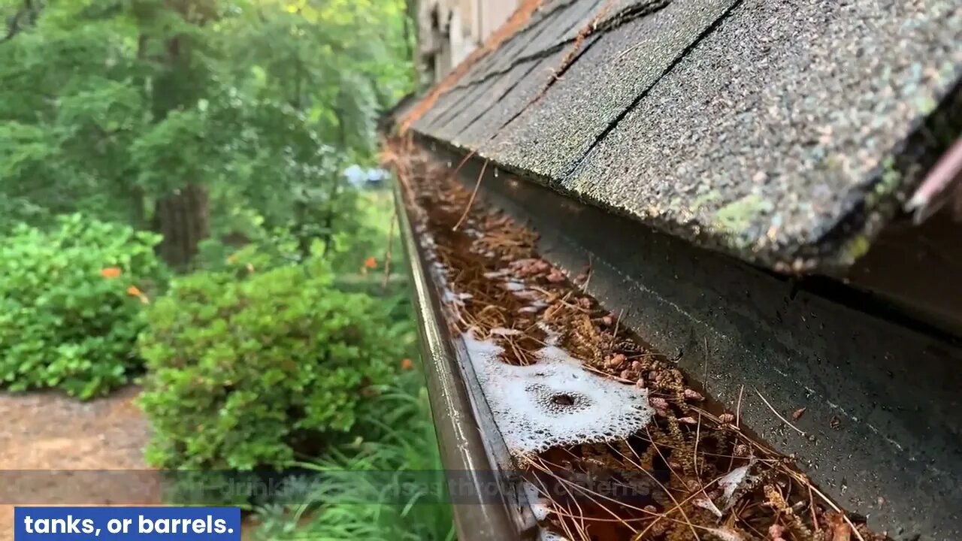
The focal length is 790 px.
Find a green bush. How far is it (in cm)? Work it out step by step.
Location: (258, 366)
Opposite edges: (143, 404), (392, 325)
Size in the image = sqrt((392 - 143)^2 + (404 - 325)^2) = 261 px
True size: about 127.3 cm
Distance from the camera = focal length * true size / size in the image = 790 * 127.3 / 261 = 385.3 cm
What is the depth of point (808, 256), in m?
0.991
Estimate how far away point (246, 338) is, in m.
3.813
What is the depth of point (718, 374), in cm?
135.0
